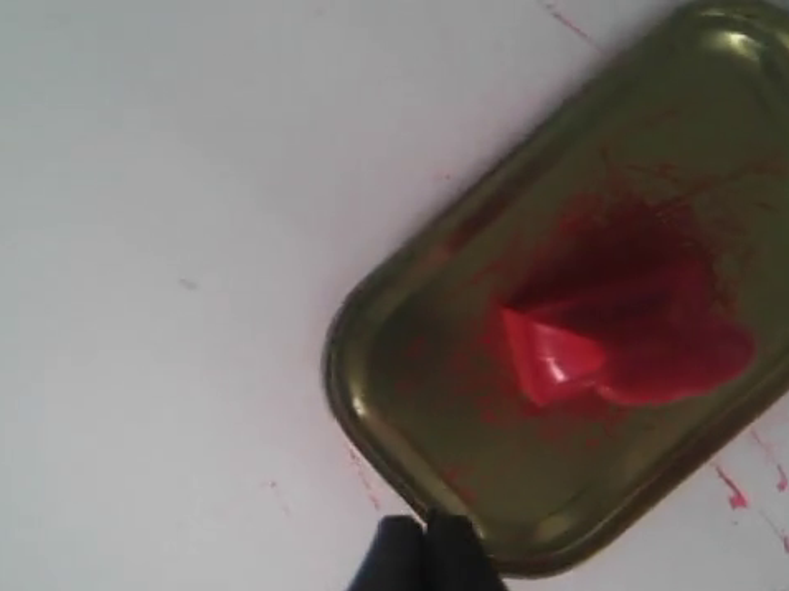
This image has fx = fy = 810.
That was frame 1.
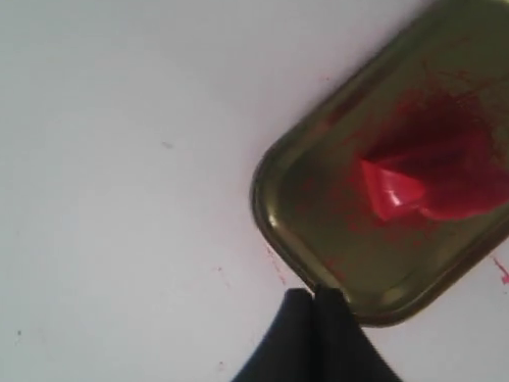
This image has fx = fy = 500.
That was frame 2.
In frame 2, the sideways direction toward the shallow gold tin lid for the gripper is right.
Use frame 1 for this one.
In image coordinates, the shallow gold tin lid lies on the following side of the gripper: right.
